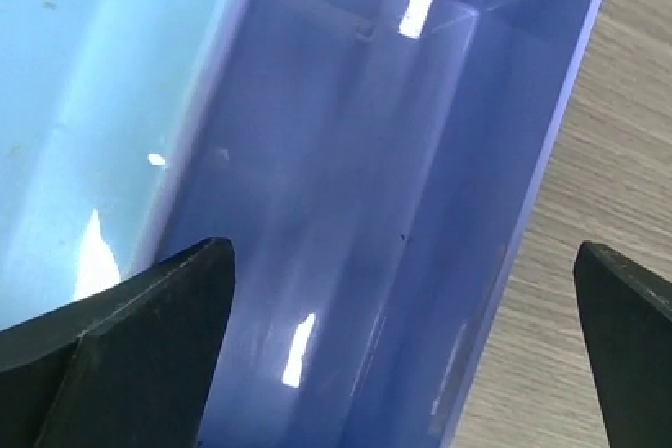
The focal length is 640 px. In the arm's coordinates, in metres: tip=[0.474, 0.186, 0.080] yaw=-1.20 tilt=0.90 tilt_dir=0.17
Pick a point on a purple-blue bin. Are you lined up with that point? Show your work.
Purple-blue bin: at (375, 213)
Where the gripper would land if it went straight down: (358, 235)
Error right in the image ≈ 0.005 m
Error up in the image ≈ 0.007 m
Image right, in the arm's axes = (cos(yaw), sin(yaw)) = (cos(-1.20), sin(-1.20)) = (0.362, -0.932)
Image up, in the arm's axes = (-sin(yaw), cos(yaw)) = (0.932, 0.362)
Move = error right × image right + error up × image up = 0.005 × (0.362, -0.932) + 0.007 × (0.932, 0.362) = (0.008, -0.002) m
Target = tip + move = (0.474, 0.186) + (0.008, -0.002) = (0.482, 0.184) m
Length of the move = √(0.008² + (-0.002)²) = 0.008 m
Lined up (within 0.02 m)? 0.008 < 0.02, so yes
